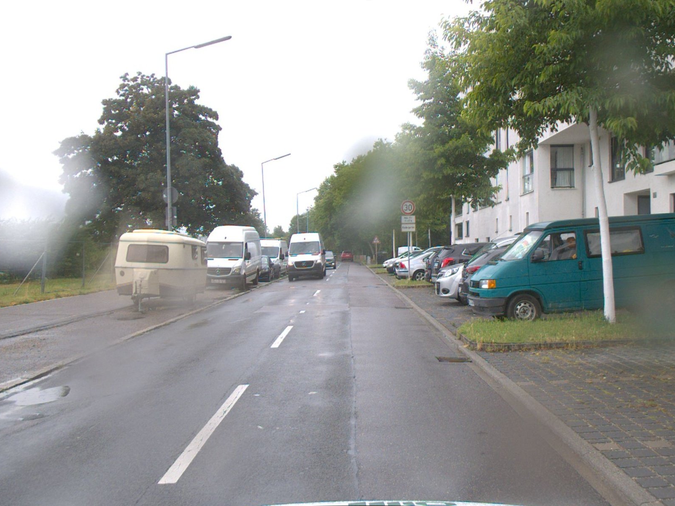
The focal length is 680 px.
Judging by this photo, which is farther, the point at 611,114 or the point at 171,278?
the point at 171,278

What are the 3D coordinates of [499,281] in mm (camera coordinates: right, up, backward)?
(3043, -511, -12719)

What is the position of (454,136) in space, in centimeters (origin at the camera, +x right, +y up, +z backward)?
(483, 458, -2794)

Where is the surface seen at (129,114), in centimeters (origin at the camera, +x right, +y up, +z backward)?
(-1897, 1206, -6296)

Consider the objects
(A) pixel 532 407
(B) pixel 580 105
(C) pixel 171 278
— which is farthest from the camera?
(C) pixel 171 278

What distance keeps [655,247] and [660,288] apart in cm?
78

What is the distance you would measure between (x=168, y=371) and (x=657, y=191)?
2411 cm

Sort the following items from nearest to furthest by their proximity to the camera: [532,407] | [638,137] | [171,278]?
1. [532,407]
2. [638,137]
3. [171,278]

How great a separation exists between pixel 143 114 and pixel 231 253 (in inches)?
1349

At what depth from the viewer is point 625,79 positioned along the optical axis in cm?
1054

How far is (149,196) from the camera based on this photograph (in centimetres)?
5937

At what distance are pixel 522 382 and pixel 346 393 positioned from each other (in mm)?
2027

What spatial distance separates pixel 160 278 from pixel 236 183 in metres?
44.0

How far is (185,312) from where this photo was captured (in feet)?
62.3

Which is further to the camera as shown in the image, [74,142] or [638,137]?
[74,142]

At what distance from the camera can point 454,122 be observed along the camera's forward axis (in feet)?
91.4

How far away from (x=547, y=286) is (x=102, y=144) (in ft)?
182

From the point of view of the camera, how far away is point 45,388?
874 cm

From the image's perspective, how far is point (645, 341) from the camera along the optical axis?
1004 centimetres

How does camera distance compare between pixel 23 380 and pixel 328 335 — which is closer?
pixel 23 380

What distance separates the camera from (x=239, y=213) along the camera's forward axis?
232ft

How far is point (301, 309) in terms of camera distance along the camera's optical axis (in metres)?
17.6

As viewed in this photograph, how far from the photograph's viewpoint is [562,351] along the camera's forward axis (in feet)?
31.4
